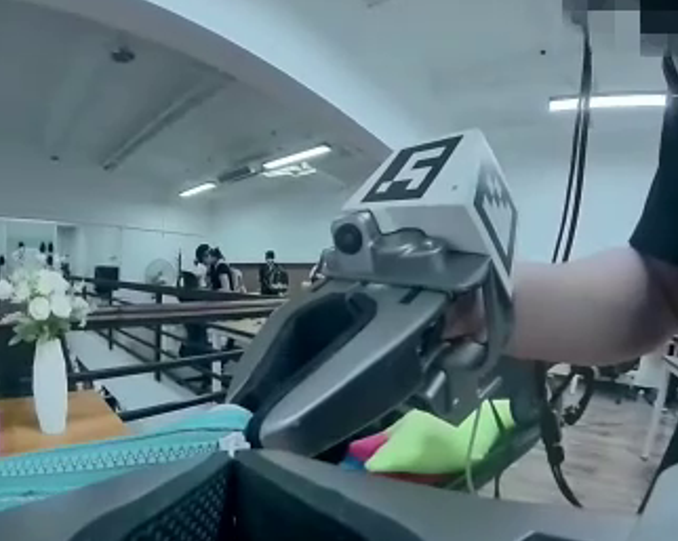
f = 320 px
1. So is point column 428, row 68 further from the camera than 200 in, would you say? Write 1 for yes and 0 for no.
0
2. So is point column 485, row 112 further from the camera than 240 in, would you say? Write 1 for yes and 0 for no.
0
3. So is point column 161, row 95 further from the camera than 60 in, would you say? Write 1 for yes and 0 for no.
1
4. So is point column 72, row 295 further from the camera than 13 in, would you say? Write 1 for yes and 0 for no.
1
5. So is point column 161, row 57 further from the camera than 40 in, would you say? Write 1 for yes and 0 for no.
1
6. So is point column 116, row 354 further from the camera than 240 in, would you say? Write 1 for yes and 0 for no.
0
